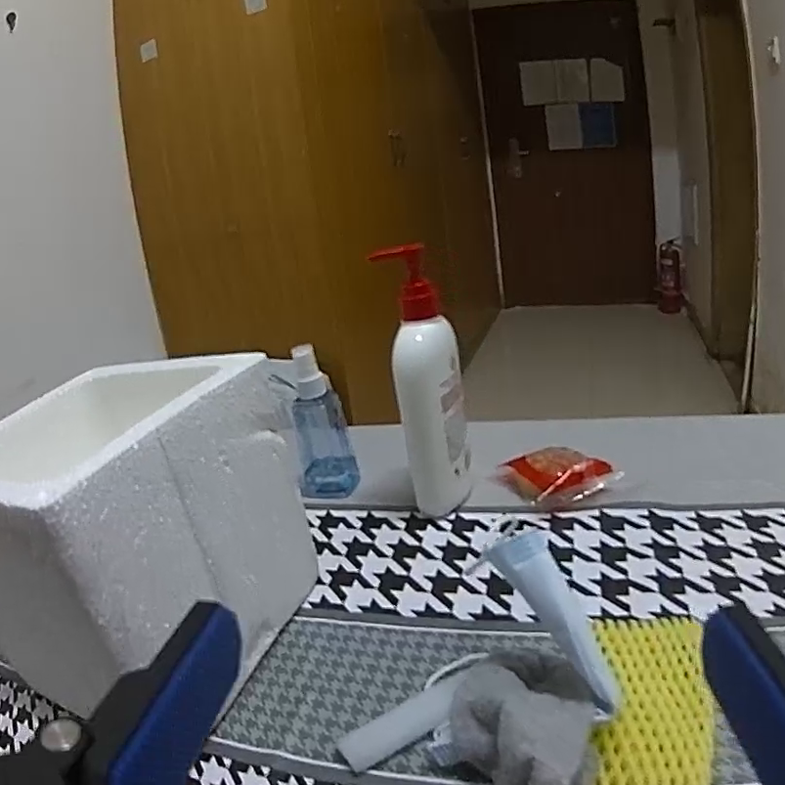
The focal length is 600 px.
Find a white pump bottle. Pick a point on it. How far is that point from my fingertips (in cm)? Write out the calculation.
Where the fingertips would meet: pixel (474, 605), depth: about 12.9 cm
White pump bottle: pixel (429, 411), depth: about 41.6 cm
Ahead = object depth - fingertip depth = 41.6 - 12.9 = 28.7 cm
Right of the fingertips: about -2.9 cm
Down from the fingertips: about -5.7 cm
Straight-line distance = sqrt(ahead^2 + right^2 + down^2) = sqrt(28.7^2 + (-2.9)^2 + (-5.7)^2) = 29.4 cm
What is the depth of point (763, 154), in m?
1.629
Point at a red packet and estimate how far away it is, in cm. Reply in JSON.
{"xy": [555, 474], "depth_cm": 44.5}
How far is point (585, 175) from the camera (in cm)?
348.2
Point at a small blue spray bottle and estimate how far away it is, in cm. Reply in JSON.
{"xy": [321, 440], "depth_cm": 48.5}
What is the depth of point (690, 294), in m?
3.315
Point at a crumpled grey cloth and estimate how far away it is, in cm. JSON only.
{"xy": [526, 753], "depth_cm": 19.7}
